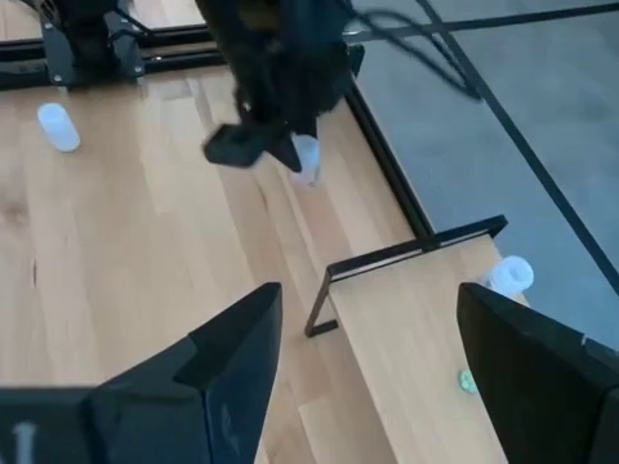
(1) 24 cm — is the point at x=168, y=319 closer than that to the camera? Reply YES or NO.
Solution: NO.
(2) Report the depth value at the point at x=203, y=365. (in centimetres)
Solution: 6 cm.
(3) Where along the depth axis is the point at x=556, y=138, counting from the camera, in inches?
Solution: 78 in.
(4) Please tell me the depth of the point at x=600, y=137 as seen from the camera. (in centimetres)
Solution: 204 cm.
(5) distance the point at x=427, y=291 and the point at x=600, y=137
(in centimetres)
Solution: 218 cm.
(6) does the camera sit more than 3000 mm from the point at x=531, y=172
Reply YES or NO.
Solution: NO.
